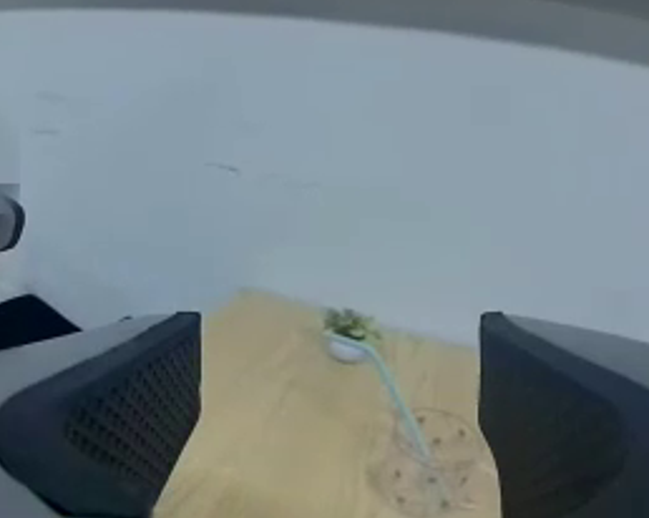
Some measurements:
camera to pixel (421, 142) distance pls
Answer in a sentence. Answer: The depth of pixel (421, 142) is 67.5 centimeters.
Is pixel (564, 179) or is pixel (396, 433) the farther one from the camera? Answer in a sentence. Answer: Comparing how far pixel (564, 179) and pixel (396, 433) are from the camera, the farther is pixel (564, 179).
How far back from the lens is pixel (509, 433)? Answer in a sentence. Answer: In this image, the depth of pixel (509, 433) is roughly 8.9 centimeters.
